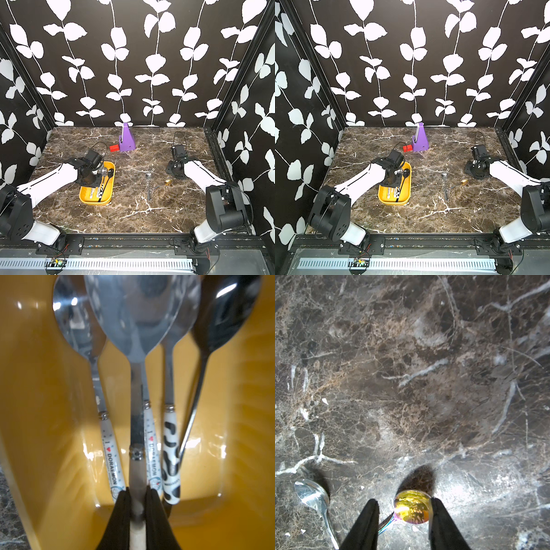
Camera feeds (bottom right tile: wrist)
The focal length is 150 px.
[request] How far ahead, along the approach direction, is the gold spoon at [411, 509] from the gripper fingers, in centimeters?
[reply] 3 centimeters
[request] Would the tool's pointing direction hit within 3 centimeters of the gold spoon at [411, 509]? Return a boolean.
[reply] False
